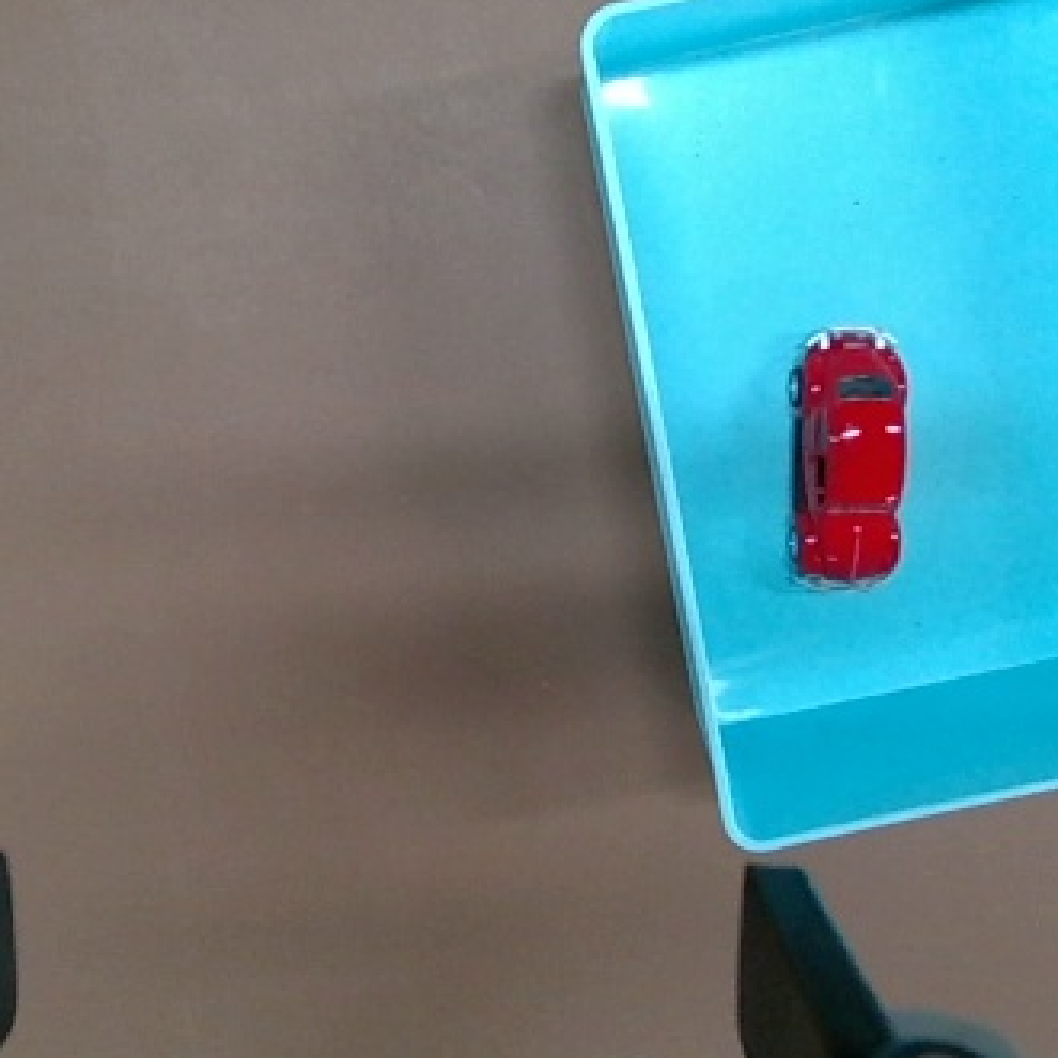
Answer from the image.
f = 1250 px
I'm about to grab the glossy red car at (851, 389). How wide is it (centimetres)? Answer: roughly 4.6 cm
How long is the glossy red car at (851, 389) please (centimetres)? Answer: roughly 11.1 cm
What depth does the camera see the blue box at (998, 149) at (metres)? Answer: roughly 0.534 m
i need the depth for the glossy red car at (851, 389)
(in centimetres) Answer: roughly 51.7 cm
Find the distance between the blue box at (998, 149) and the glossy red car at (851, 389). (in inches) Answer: roughly 5.0 in
